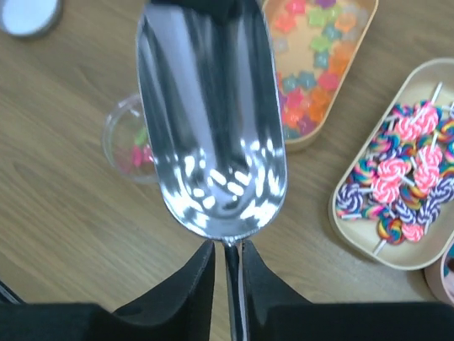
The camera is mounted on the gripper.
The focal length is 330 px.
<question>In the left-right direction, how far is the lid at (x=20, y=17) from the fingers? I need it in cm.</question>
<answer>left 26.2cm</answer>
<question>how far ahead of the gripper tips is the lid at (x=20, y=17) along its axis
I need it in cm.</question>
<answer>35.5cm</answer>
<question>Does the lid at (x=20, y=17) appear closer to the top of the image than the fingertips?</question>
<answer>yes</answer>
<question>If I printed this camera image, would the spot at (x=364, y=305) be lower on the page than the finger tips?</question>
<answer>yes</answer>
